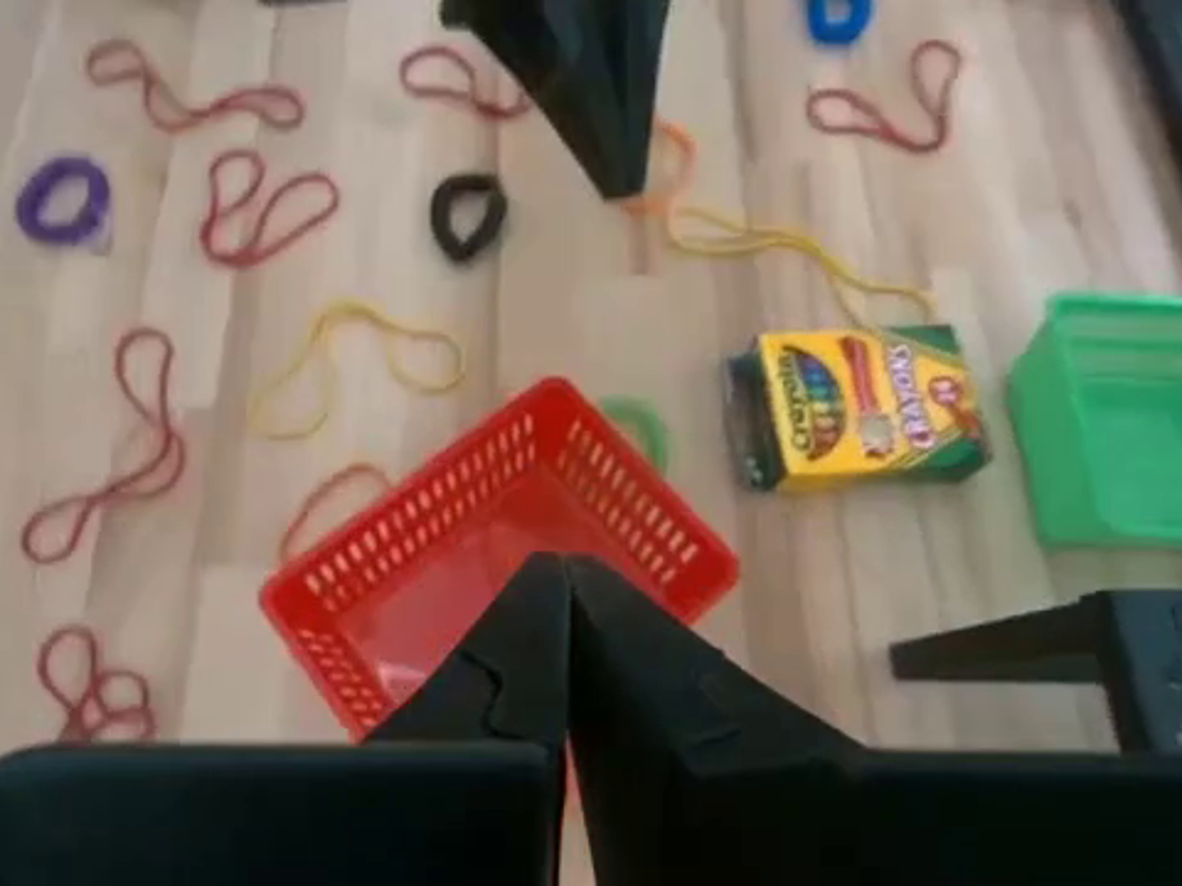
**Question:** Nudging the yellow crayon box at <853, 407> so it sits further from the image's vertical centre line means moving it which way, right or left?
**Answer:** right

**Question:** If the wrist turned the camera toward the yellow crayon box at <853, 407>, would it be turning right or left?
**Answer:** right

